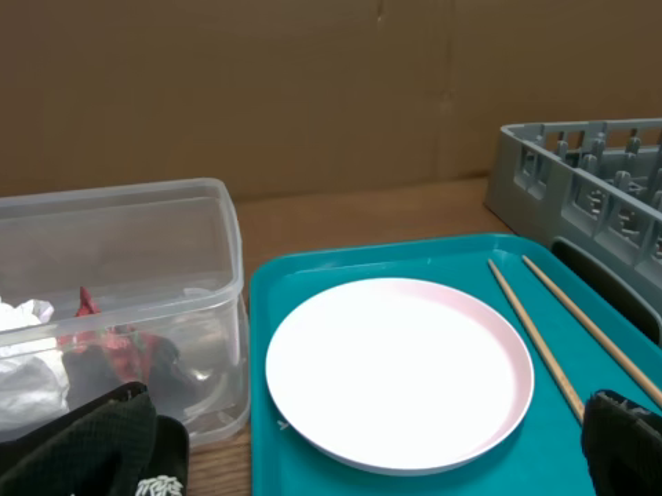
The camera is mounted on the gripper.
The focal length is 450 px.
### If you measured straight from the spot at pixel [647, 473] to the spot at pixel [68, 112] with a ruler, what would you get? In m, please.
0.599 m

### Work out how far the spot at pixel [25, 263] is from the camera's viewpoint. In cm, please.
38.4 cm

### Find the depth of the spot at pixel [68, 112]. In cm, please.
52.3 cm

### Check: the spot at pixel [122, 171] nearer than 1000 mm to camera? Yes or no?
Yes

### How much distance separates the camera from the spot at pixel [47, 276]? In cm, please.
39.3 cm

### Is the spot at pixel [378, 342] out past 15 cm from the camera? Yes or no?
Yes

